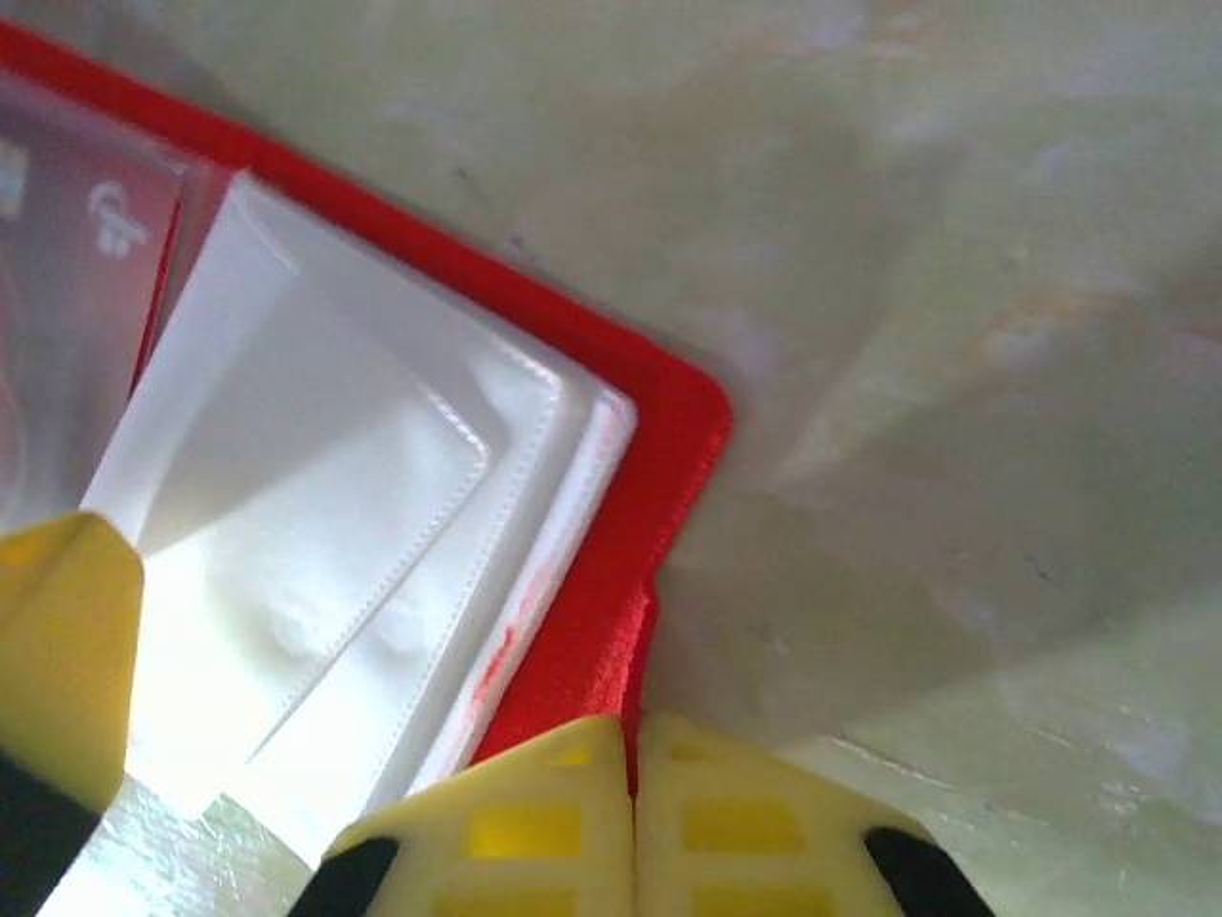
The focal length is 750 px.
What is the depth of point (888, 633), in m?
0.096
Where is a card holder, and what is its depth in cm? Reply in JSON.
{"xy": [281, 419], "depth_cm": 11.2}
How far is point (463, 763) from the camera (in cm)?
11.7
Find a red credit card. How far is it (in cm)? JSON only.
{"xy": [90, 199], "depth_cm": 11.8}
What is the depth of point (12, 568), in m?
0.095
